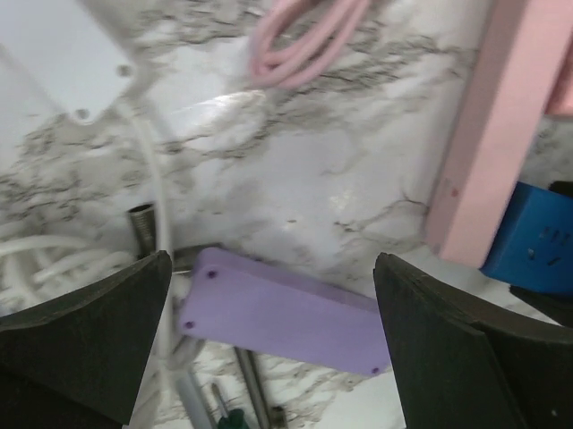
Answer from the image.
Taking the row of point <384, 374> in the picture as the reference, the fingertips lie above it.
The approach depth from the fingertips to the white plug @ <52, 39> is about 11.4 cm.
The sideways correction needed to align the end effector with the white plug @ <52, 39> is 12.2 cm left.
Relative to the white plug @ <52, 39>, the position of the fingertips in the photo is lower.
